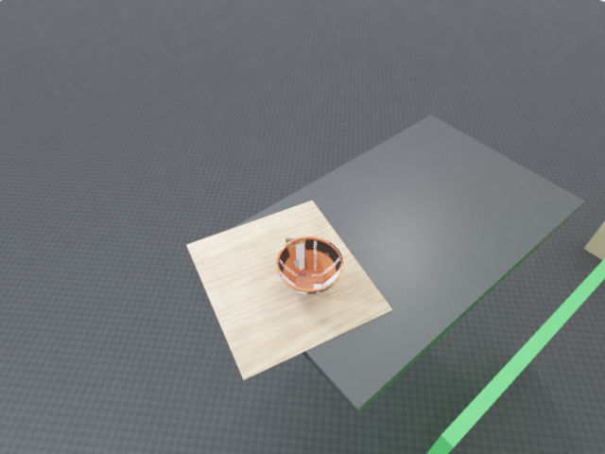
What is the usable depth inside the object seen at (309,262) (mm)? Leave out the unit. 72
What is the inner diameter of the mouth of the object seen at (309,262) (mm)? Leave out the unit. 141
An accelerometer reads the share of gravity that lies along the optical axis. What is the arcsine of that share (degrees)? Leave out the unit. 48
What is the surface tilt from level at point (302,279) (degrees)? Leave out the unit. 1
